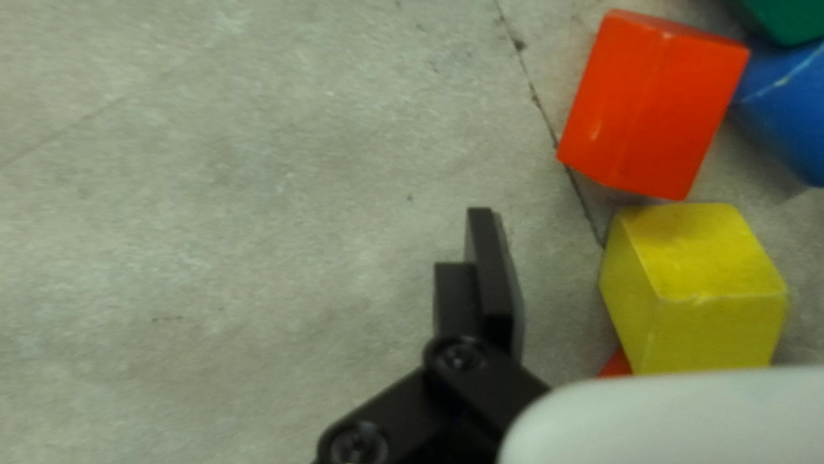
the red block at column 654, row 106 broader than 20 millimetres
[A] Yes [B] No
[A] Yes
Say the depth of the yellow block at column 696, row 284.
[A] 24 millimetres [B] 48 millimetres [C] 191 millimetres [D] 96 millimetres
[C] 191 millimetres
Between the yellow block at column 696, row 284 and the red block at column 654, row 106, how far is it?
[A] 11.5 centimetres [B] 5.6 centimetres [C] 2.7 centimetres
[B] 5.6 centimetres
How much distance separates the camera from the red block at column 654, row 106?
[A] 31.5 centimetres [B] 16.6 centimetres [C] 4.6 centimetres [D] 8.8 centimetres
[B] 16.6 centimetres
